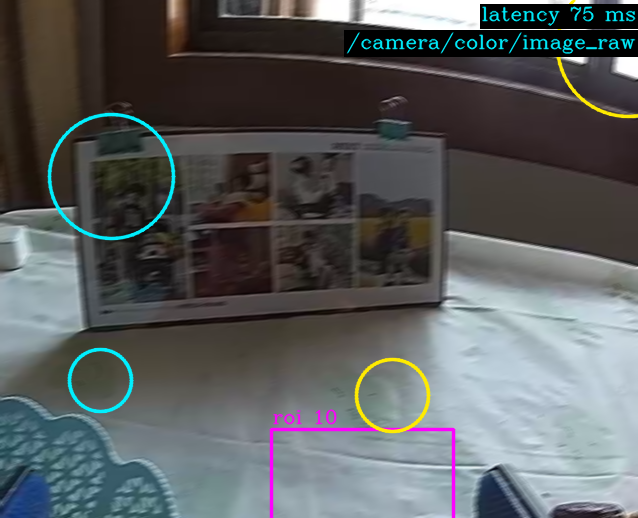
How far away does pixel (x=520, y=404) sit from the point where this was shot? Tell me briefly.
Close to 336 millimetres.
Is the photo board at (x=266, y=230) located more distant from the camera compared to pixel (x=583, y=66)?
No.
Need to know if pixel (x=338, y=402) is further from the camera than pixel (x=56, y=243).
No.
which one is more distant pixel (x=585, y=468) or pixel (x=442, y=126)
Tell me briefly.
Pixel (x=442, y=126) sits farther back.
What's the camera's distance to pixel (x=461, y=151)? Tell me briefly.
Its depth is about 780 millimetres.
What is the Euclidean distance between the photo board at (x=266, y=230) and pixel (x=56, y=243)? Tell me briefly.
approx 249 millimetres
